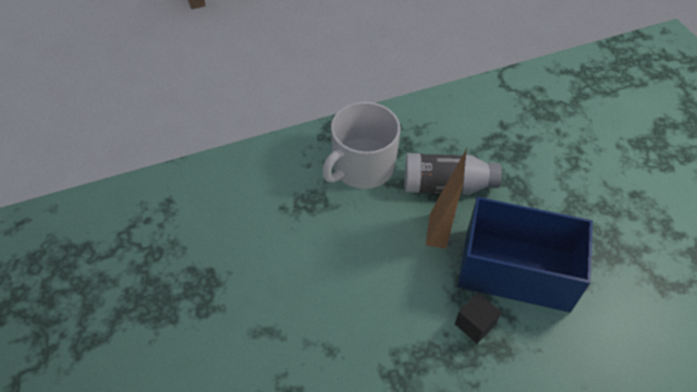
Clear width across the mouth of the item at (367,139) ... 7.5 cm
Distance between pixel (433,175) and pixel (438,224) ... 7.1 cm
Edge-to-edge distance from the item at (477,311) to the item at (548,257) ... 1.8 cm
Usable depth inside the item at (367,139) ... 6.1 cm
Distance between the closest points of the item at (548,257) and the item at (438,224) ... 1.9 cm
